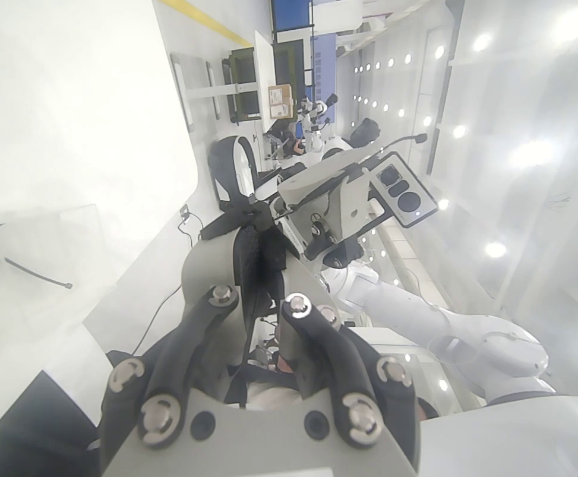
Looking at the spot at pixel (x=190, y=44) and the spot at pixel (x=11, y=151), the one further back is the spot at pixel (x=190, y=44).
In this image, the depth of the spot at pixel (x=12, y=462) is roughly 0.447 m.
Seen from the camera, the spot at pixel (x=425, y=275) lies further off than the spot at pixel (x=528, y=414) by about 5.093 m.
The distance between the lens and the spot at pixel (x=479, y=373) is 0.483 m.
